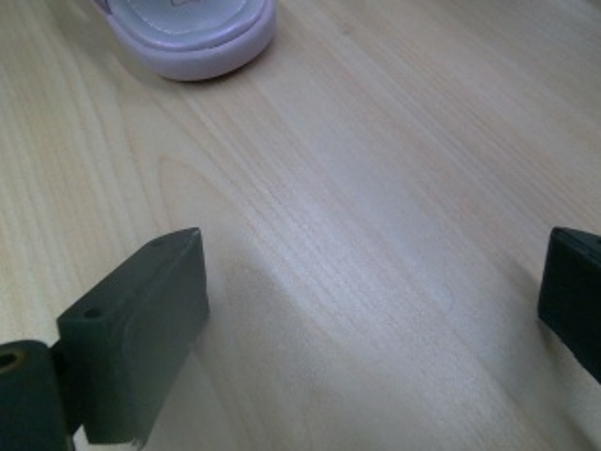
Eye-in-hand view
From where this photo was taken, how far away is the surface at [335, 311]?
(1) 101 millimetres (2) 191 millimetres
(1)
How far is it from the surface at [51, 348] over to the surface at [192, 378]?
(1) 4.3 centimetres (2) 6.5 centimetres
(1)
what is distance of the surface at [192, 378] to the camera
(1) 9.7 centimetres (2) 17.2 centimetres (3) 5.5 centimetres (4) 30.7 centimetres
(1)
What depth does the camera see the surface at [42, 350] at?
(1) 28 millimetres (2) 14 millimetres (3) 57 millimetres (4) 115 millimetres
(3)
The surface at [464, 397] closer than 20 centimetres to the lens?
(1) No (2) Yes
(2)
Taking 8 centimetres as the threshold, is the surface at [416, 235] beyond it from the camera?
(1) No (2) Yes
(2)
